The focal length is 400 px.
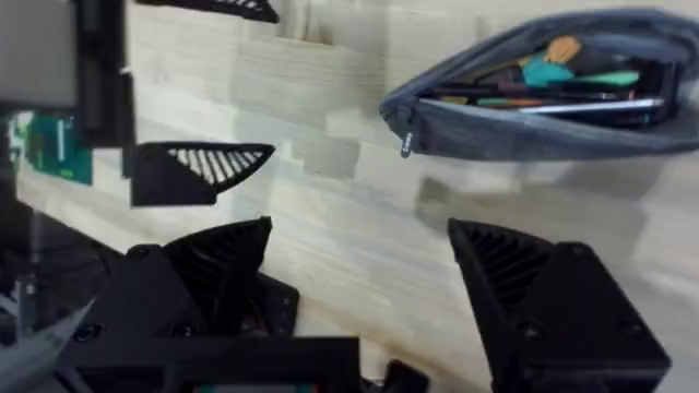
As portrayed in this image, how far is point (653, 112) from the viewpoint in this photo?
0.29m

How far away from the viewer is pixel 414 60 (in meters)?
0.40

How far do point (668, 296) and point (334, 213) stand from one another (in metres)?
0.32

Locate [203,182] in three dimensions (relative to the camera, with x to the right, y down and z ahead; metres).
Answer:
(-0.103, -0.005, 0.273)

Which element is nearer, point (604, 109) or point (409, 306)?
point (604, 109)

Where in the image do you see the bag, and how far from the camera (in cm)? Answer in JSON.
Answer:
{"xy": [524, 130], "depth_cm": 28.8}

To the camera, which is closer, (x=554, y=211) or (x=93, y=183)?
(x=554, y=211)

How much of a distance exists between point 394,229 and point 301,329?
0.19 m

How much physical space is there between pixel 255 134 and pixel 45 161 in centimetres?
45.7

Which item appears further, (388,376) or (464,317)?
(388,376)

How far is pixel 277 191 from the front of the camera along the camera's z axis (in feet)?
1.61

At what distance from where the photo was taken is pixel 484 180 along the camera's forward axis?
1.248 ft

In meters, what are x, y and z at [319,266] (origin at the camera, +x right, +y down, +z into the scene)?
(-0.042, 0.091, 0.476)

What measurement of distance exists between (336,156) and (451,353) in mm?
242

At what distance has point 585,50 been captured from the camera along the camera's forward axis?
29.7 cm

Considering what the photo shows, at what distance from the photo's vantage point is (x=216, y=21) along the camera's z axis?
501mm

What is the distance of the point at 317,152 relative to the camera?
1.504ft

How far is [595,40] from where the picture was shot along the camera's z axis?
0.29 m
